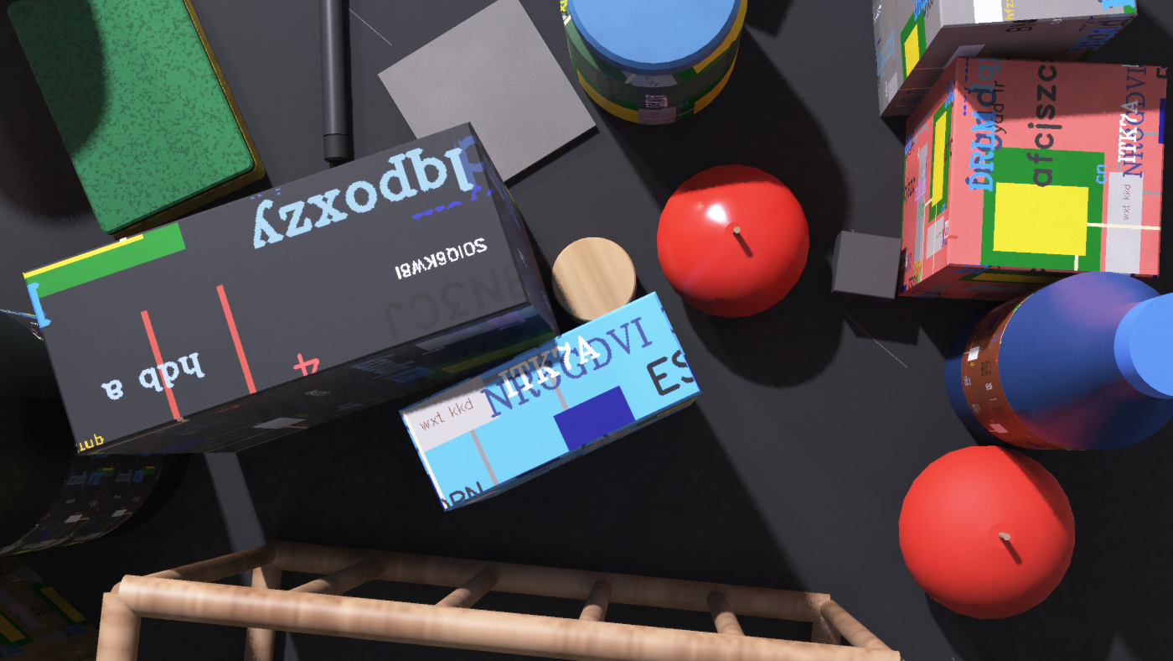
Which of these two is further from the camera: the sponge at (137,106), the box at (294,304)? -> the sponge
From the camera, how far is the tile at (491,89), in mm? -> around 755 millimetres
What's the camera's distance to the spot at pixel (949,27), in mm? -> around 593 millimetres
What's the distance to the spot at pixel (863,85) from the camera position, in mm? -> around 754 millimetres
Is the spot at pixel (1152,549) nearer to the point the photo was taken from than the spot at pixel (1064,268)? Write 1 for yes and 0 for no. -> 0
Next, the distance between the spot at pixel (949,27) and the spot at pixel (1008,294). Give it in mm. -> around 153 millimetres
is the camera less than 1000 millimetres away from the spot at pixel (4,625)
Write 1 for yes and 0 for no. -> 1
